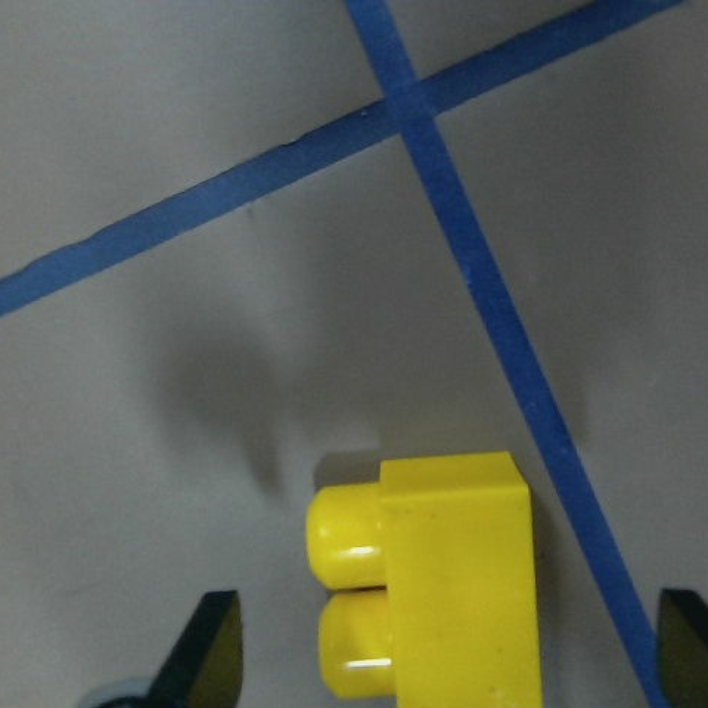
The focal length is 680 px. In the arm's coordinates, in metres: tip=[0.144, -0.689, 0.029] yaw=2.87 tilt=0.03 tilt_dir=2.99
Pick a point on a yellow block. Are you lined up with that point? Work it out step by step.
Yellow block: at (441, 575)
Where the gripper would land: (450, 584)
Gap right in the image ≈ -0.002 m
Gap up in the image ≈ 0.003 m
Image right, in the arm's axes = (cos(yaw), sin(yaw)) = (cos(2.87), sin(2.87)) = (-0.963, 0.268)
Image up, in the arm's axes = (-sin(yaw), cos(yaw)) = (-0.268, -0.963)
Move = gap right × image right + gap up × image up = -0.002 × (-0.963, 0.268) + 0.003 × (-0.268, -0.963) = (0.001, -0.003) m
New position = tip + move = (0.144, -0.689) + (0.001, -0.003) = (0.145, -0.692) m
Length of the move = √(0.001² + (-0.003)²) = 0.003 m
Lined up (within 0.02 m)? 0.003 < 0.02, so yes
